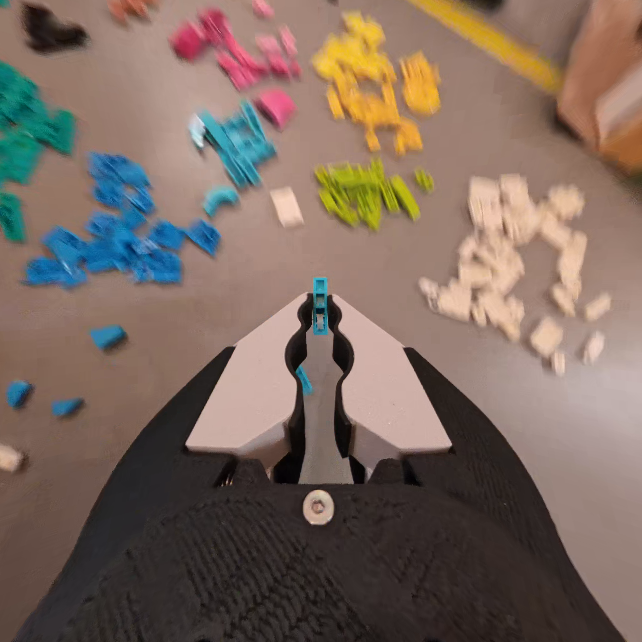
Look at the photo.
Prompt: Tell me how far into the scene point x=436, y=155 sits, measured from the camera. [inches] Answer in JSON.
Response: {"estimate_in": 8.8}

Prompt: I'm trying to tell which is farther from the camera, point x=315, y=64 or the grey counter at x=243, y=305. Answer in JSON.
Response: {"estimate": "point x=315, y=64"}

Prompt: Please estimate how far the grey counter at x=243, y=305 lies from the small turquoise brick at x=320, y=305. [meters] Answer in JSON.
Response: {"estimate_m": 0.070}

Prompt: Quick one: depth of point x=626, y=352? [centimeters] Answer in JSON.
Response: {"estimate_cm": 21.5}

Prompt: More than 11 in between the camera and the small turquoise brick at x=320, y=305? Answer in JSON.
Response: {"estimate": false}

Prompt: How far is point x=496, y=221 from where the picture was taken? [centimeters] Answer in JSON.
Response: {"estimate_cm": 21.6}

